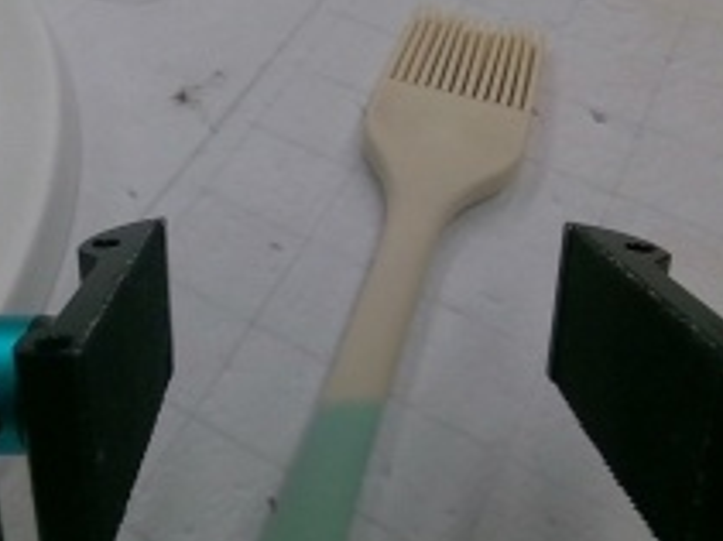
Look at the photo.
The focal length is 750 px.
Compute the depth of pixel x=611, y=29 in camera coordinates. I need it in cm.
It's roughly 17.8 cm from the lens.
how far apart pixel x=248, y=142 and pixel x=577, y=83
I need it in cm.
My estimate is 7.4 cm.
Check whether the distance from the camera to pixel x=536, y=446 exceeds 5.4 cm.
yes
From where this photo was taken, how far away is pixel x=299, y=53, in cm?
Its depth is about 16.9 cm.
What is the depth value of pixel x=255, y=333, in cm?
That's 13.3 cm.
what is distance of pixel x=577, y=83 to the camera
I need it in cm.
Approximately 16.9 cm.
